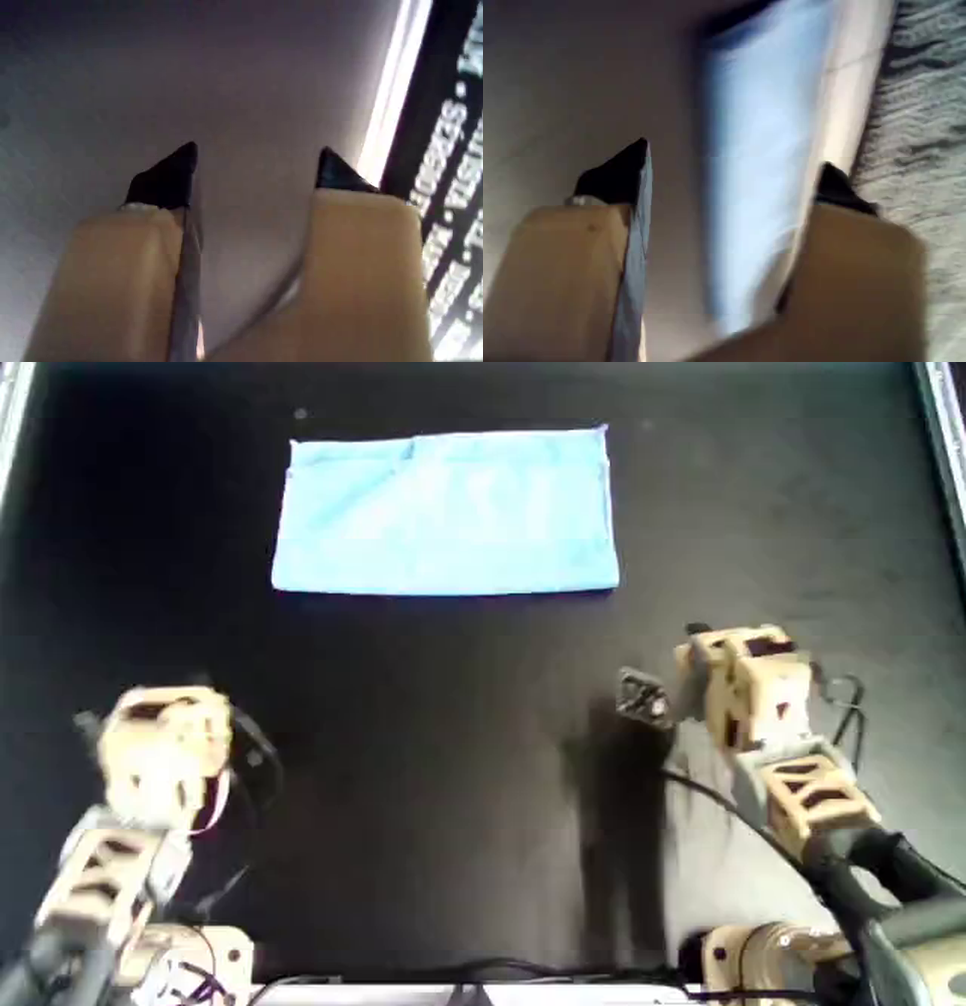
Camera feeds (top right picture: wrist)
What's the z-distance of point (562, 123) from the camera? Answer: Point (562, 123) sits about 17 centimetres away.
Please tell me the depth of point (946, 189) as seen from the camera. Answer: Estimated at 43 centimetres.
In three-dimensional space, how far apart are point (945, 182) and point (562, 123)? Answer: Roughly 41 centimetres in a straight line.
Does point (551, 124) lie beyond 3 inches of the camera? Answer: yep
